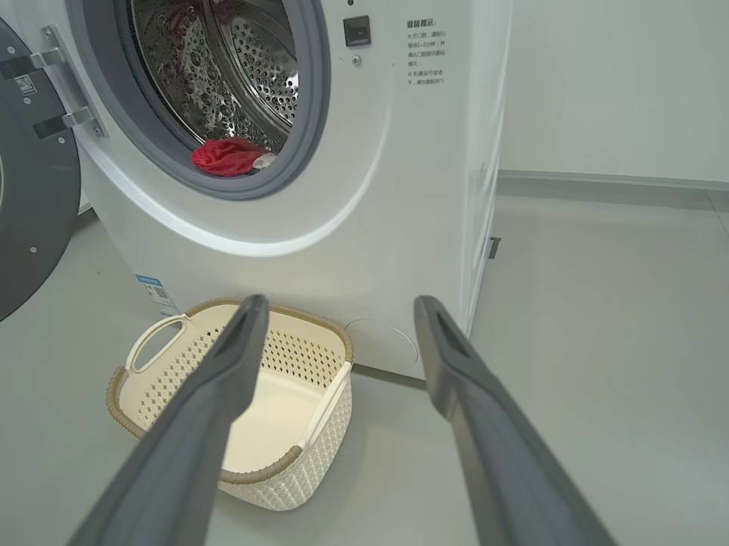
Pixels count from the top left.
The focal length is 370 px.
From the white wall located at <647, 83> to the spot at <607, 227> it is 11 inches.
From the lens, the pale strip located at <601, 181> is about 36 inches away.
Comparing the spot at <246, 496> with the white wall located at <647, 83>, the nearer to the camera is the spot at <246, 496>.
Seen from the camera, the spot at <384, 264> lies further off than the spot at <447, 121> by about 4 inches.
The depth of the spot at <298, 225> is 18 inches.
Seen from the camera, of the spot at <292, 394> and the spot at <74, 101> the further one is the spot at <292, 394>.
